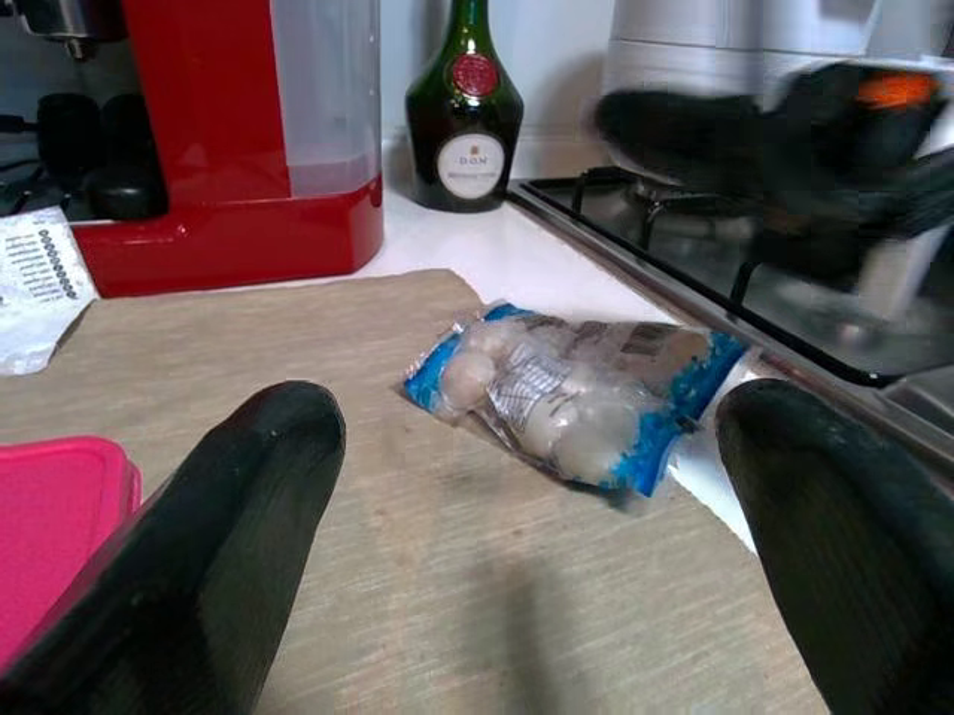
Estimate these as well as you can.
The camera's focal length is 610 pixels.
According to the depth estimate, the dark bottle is 48 centimetres from the camera.
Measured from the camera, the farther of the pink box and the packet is the packet.
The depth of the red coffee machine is 32 centimetres.
